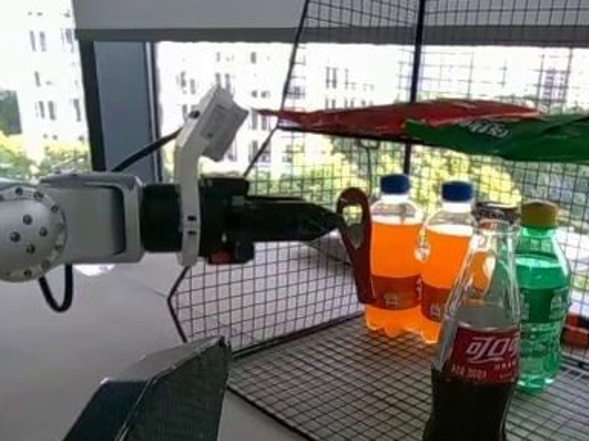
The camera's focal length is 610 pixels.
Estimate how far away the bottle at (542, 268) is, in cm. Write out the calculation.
Real span ~ 15.3 cm
Edge pixels: (541, 201), (545, 383)
Span in pixels = sqrt((545 - 541)**2 + (383 - 201)**2) = 182 px
Depth = focal length * real span / span in pixels = 610 * 15.3 / 182 = 51.3 cm
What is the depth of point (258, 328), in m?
0.611
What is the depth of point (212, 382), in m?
0.096
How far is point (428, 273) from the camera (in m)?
0.561
